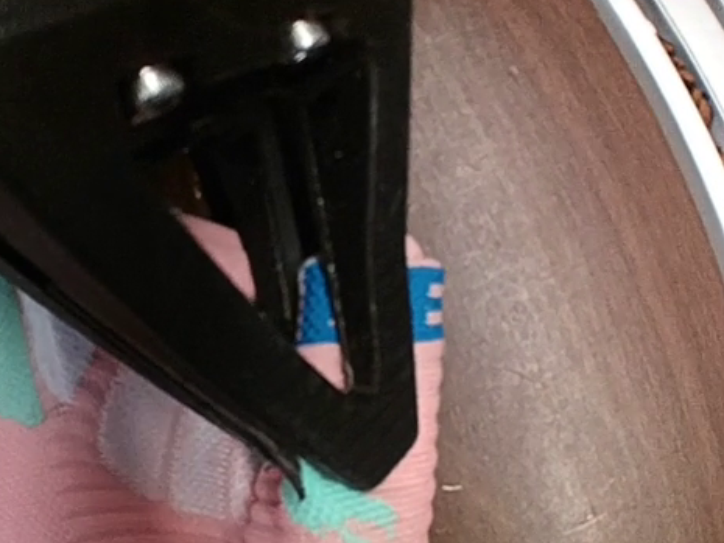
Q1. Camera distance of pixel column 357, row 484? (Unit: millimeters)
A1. 75 millimeters, roughly.

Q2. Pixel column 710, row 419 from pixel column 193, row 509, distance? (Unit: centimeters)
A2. Estimated: 12 centimeters.

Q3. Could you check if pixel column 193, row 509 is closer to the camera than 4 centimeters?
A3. no

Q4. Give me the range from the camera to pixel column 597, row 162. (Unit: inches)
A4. 5 inches, roughly.

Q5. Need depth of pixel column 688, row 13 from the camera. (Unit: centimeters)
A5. 13 centimeters, roughly.

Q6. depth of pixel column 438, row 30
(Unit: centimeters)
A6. I'd estimate 12 centimeters.

